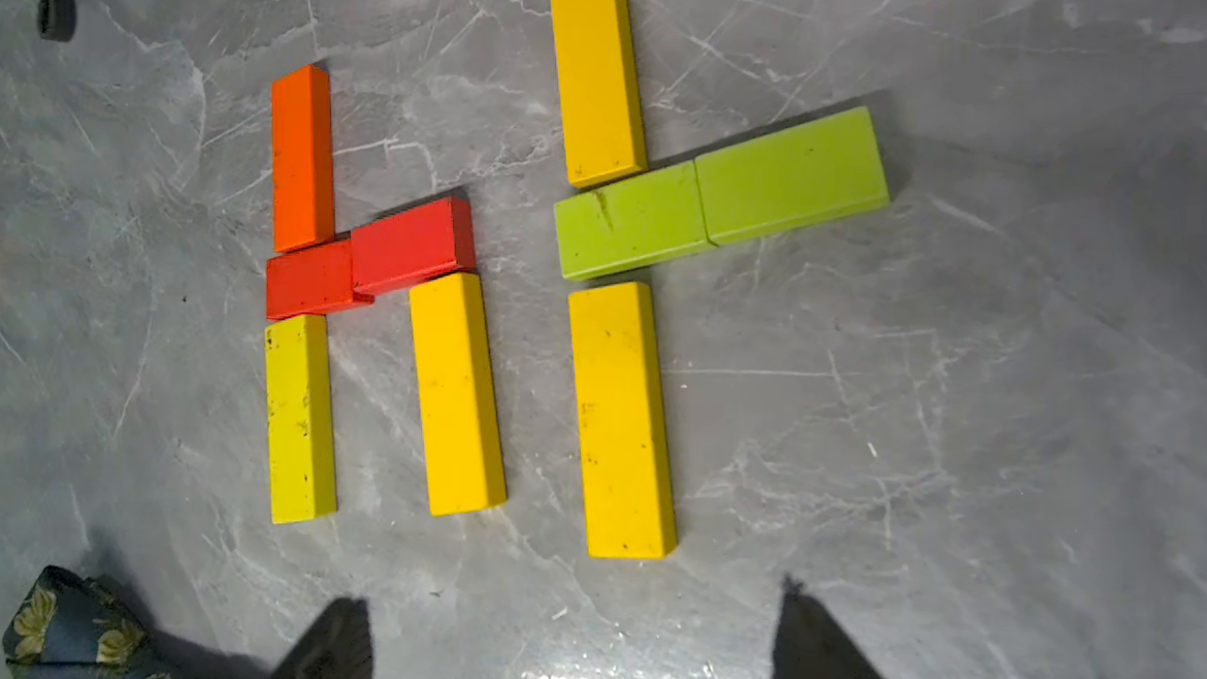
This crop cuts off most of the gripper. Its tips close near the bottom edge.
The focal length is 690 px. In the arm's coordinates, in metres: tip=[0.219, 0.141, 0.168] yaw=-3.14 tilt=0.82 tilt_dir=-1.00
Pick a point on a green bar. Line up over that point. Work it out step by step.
Green bar: pixel (805, 175)
Where the gripper would land: (797, 495)
Offset right in the image ≈ 0.012 m
Offset up in the image ≈ 0.098 m
Image right, in the arm's axes = (cos(yaw), sin(yaw)) = (cos(-3.14), sin(-3.14)) = (-1.000, -0.002)
Image up, in the arm's axes = (-sin(yaw), cos(yaw)) = (0.002, -1.000)
Move = offset right * image right + offset up * image up = 0.012 * (-1.000, -0.002) + 0.098 * (0.002, -1.000) = (-0.012, -0.098) m
Goal = tip + move = (0.219, 0.141) + (-0.012, -0.098) = (0.207, 0.043) m
Distance to move = sqrt((-0.012)^2 + (-0.098)^2) = 0.099 m
Lined up before moving (within 0.02 m)? 0.099 >= 0.02, so no
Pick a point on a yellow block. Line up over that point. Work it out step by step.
Yellow block: pixel (448, 310)
Where the gripper would land: (797, 495)
Offset right in the image ≈ -0.134 m
Offset up in the image ≈ 0.063 m
Image right, in the arm's axes = (cos(yaw), sin(yaw)) = (cos(-3.14), sin(-3.14)) = (-1.000, -0.002)
Image up, in the arm's axes = (-sin(yaw), cos(yaw)) = (0.002, -1.000)
Move = offset right * image right + offset up * image up = -0.134 * (-1.000, -0.002) + 0.063 * (0.002, -1.000) = (0.134, -0.063) m
Goal = tip + move = (0.219, 0.141) + (0.134, -0.063) = (0.353, 0.078) m
Distance to move = sqrt(0.134^2 + (-0.063)^2) = 0.148 m
Lined up before moving (within 0.02 m)? 0.148 >= 0.02, so no
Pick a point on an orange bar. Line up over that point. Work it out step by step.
Orange bar: pixel (303, 133)
Where the gripper would land: (797, 495)
Offset right in the image ≈ -0.228 m
Offset up in the image ≈ 0.151 m
Image right, in the arm's axes = (cos(yaw), sin(yaw)) = (cos(-3.14), sin(-3.14)) = (-1.000, -0.002)
Image up, in the arm's axes = (-sin(yaw), cos(yaw)) = (0.002, -1.000)
Move = offset right * image right + offset up * image up = -0.228 * (-1.000, -0.002) + 0.151 * (0.002, -1.000) = (0.228, -0.151) m
Goal = tip + move = (0.219, 0.141) + (0.228, -0.151) = (0.447, -0.010) m
Distance to move = sqrt(0.228^2 + (-0.151)^2) = 0.273 m
Lined up before moving (within 0.02 m)? 0.273 >= 0.02, so no
